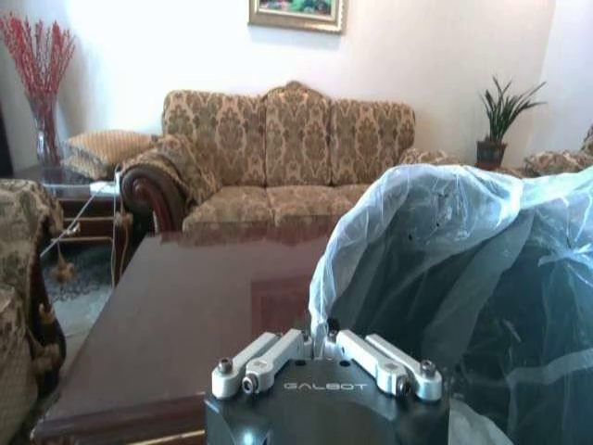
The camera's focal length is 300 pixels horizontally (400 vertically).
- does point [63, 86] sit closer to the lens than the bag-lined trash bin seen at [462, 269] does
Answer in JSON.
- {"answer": false}
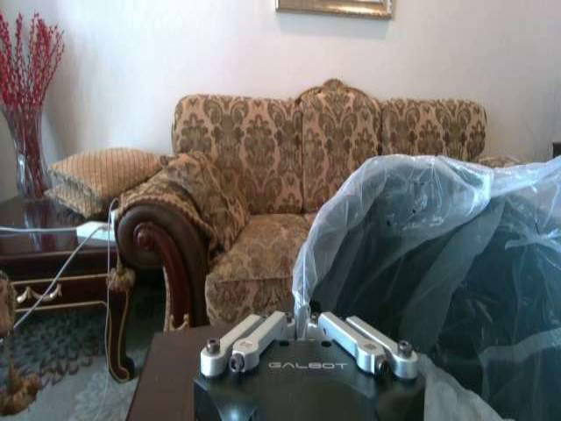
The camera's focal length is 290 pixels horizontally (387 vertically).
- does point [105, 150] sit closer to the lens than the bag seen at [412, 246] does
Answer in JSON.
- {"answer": false}
